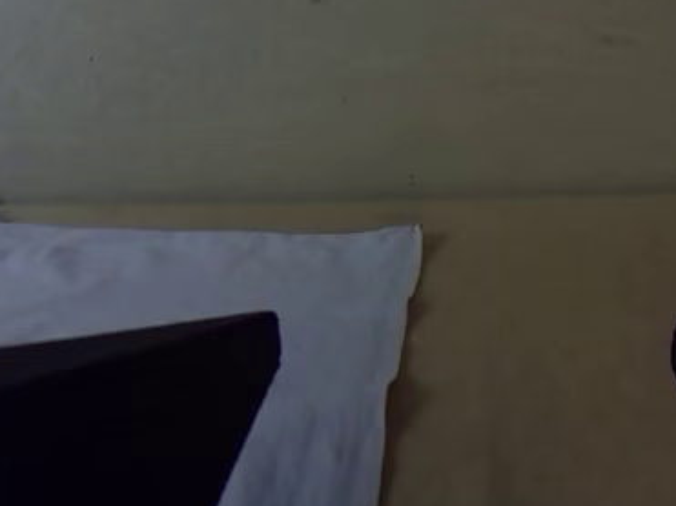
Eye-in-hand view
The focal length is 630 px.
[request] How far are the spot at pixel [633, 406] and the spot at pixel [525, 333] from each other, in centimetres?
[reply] 8.7 cm.
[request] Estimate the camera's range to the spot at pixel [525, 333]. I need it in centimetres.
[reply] 35.0 cm.
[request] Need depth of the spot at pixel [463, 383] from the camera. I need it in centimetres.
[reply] 31.5 cm.
